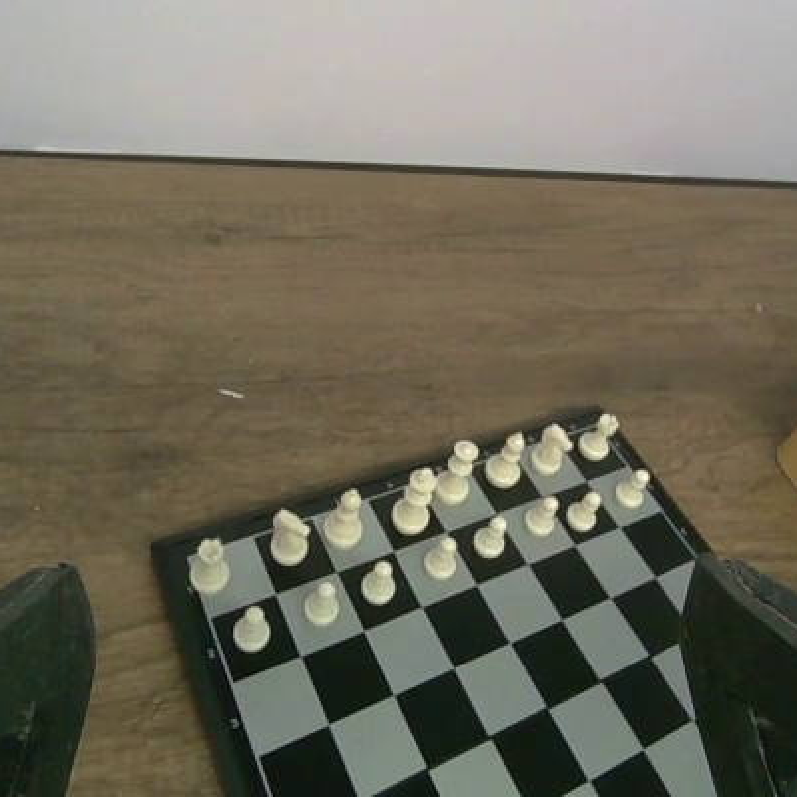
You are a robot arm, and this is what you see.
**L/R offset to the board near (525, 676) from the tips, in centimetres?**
right: 6.4 cm

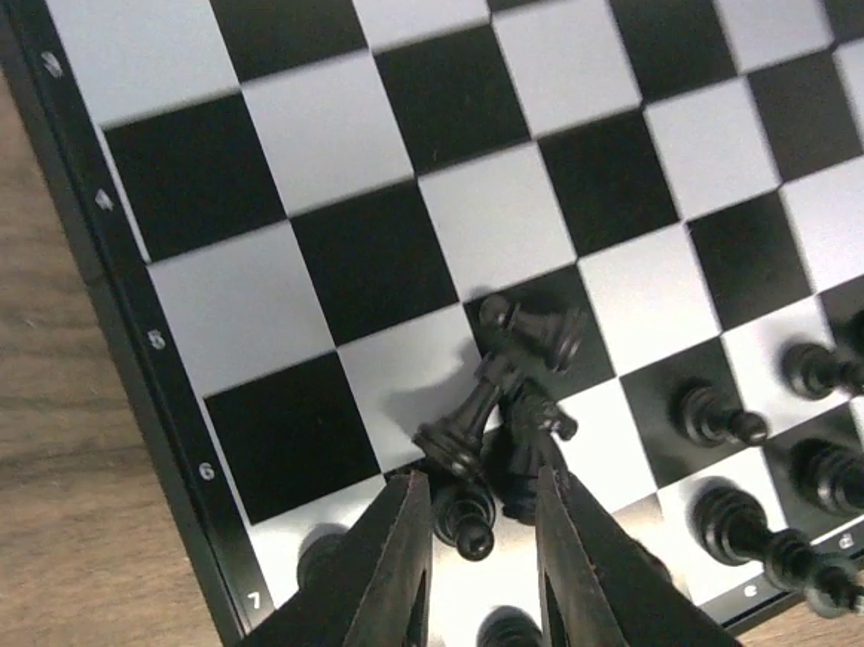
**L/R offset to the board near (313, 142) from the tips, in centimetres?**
left: 4.1 cm

